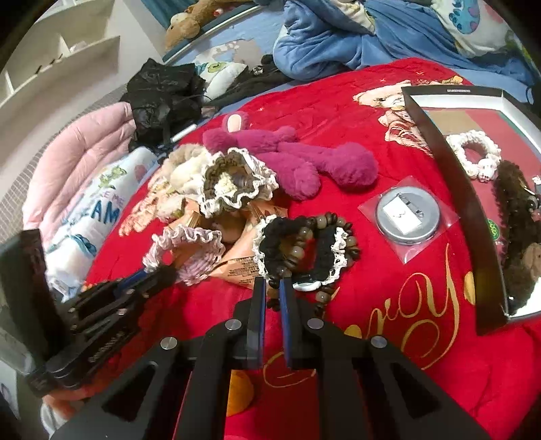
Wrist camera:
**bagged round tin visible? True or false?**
True.

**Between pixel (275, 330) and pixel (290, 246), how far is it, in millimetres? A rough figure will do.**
62 mm.

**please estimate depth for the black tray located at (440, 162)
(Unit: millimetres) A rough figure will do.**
139 mm.

